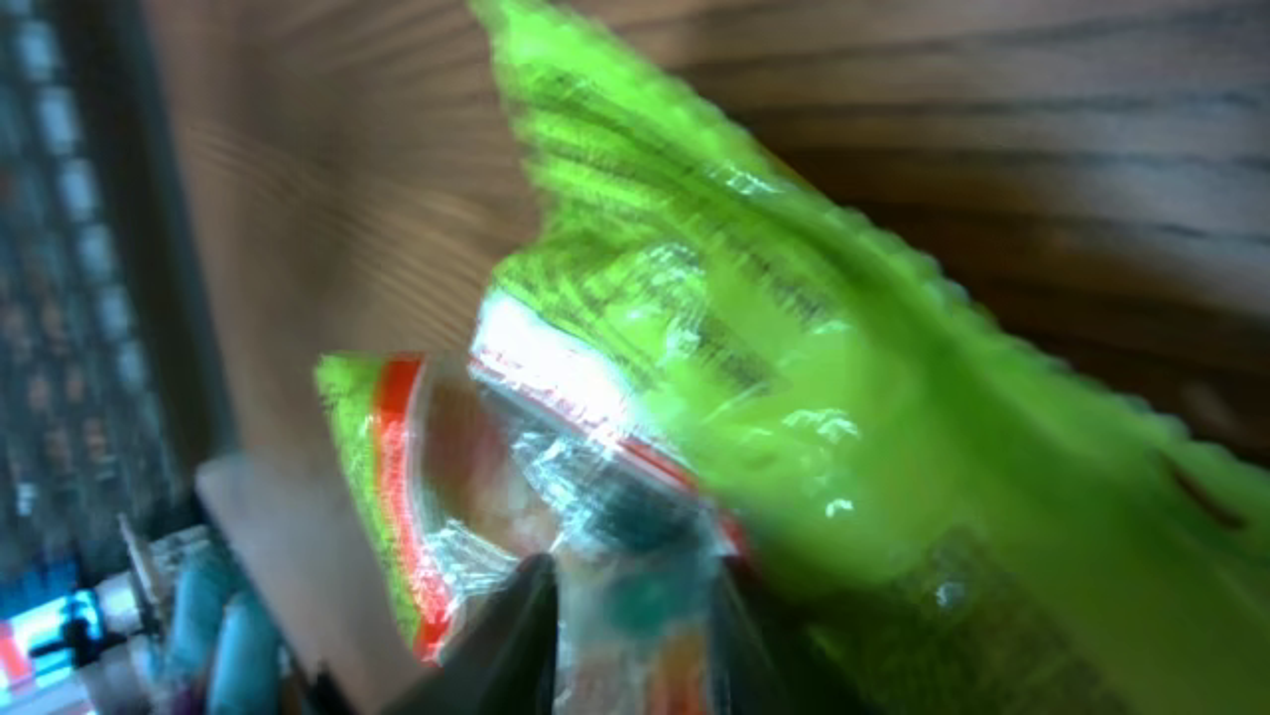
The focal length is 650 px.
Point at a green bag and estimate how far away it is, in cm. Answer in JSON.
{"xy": [1013, 543], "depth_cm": 7.2}
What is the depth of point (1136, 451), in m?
0.070
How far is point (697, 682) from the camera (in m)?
0.097
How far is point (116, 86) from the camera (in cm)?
35.2
